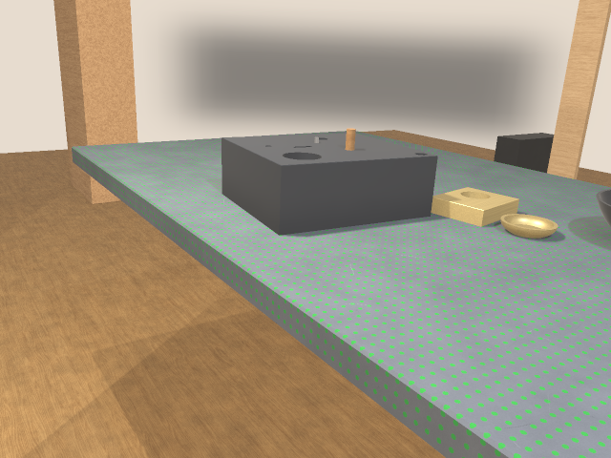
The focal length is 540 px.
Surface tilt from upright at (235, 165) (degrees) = 0
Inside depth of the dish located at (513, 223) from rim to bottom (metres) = 0.01
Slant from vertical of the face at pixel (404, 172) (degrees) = 0
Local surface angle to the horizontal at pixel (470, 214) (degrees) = 90
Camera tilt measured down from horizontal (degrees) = 18
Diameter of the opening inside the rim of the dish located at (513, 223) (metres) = 0.05
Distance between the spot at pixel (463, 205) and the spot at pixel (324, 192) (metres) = 0.17
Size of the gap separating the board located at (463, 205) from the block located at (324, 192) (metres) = 0.01
